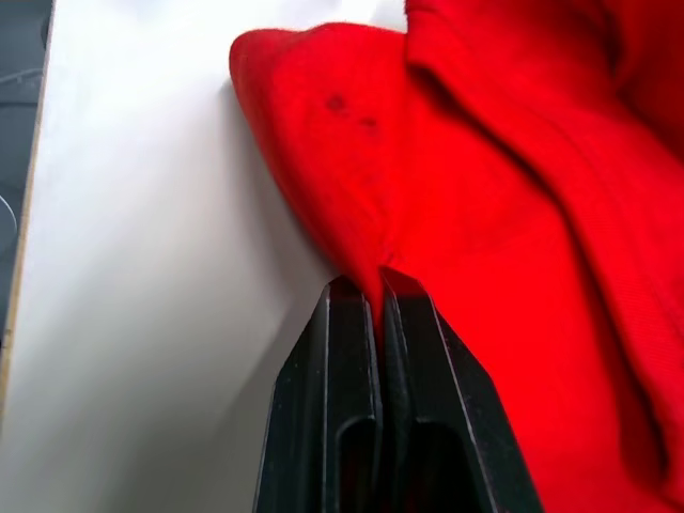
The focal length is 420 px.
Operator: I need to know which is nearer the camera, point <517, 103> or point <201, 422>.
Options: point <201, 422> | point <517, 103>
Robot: point <201, 422>
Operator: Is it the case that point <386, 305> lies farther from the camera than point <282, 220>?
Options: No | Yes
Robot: No
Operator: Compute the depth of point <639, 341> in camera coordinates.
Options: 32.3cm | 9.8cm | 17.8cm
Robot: 9.8cm
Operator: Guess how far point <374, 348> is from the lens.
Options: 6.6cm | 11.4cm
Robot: 6.6cm
